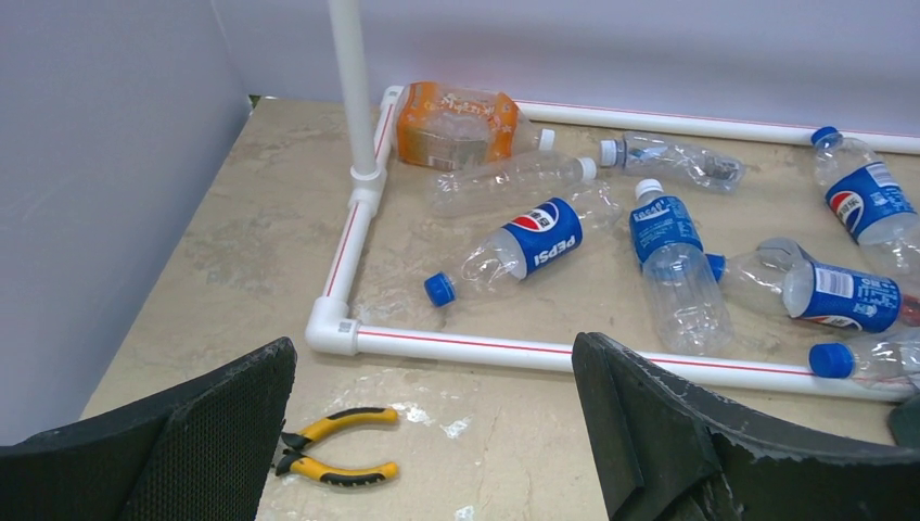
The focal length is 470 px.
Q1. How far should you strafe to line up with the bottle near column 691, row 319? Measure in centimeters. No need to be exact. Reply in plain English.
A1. Roughly 22 cm to the right.

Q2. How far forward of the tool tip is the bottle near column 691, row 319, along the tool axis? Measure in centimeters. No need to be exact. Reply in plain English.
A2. 17 cm more.

